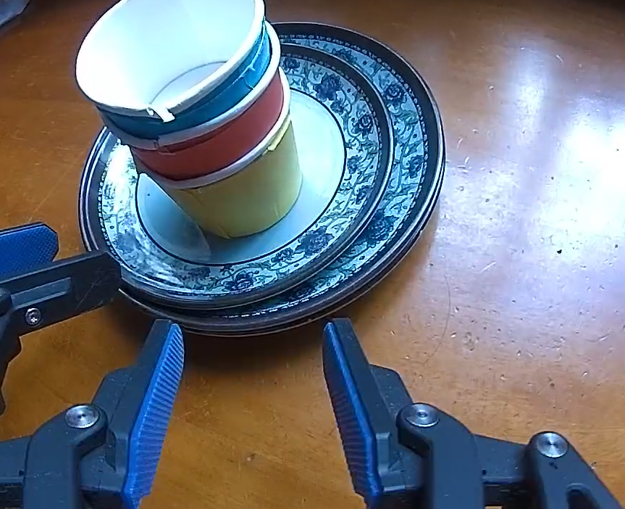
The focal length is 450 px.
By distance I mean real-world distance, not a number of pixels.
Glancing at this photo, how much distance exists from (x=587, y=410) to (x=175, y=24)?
8.75 inches

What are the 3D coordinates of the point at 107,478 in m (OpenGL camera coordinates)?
(-0.034, -0.040, -0.065)

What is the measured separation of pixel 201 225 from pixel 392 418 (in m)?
0.123

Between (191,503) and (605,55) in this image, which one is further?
(605,55)

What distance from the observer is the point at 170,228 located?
19.5 cm

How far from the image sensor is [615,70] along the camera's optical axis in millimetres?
214

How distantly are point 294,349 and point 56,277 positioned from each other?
100 mm

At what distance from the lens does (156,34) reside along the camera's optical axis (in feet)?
0.463

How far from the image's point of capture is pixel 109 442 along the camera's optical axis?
0.237 feet

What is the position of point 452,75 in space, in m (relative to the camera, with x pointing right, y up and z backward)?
(0.083, 0.100, -0.233)

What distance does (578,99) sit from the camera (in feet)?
0.694

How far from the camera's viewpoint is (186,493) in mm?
165

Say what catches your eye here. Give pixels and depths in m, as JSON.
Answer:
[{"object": "round wooden table", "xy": [616, 202], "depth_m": 0.184}]

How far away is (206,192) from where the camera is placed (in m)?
0.149

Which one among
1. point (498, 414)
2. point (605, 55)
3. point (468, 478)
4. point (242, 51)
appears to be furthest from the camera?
point (605, 55)

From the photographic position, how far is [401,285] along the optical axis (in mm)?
190

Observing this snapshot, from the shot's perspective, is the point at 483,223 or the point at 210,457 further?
the point at 483,223

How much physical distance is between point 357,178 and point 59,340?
0.169 m
